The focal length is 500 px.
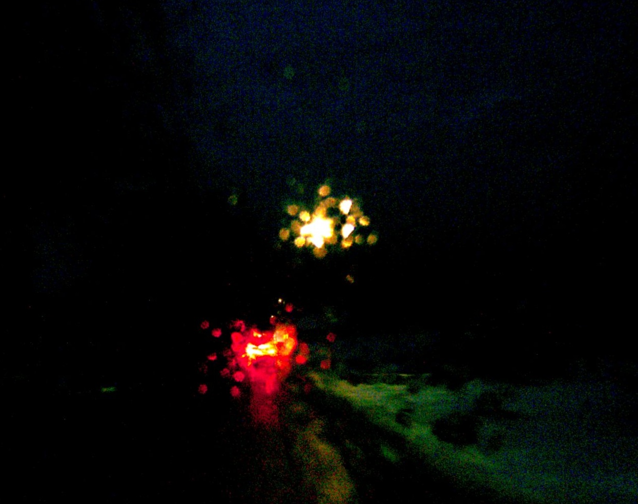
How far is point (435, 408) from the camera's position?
32.4 ft

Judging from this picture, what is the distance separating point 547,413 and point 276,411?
525cm

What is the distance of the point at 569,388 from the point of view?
1245cm

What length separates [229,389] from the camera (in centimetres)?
1506

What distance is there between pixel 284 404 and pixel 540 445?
6474 mm

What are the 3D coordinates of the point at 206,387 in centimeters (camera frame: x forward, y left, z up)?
(1653, 390, -458)

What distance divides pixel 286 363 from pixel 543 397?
202 feet

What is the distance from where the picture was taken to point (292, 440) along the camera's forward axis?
292 inches

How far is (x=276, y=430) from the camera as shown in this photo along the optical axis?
26.2ft

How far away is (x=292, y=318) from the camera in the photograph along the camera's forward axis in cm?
7189

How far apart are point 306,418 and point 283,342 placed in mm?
62853

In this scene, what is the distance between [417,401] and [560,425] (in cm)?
385

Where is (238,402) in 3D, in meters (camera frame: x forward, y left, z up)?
(11.82, 1.97, -3.64)

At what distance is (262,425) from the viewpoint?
28.0 feet

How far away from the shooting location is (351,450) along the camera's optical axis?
676 centimetres

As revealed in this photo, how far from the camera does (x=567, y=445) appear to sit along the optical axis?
20.7ft

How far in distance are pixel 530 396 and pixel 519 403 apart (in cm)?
141

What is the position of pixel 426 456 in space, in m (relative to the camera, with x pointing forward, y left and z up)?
(6.01, -1.34, -2.47)
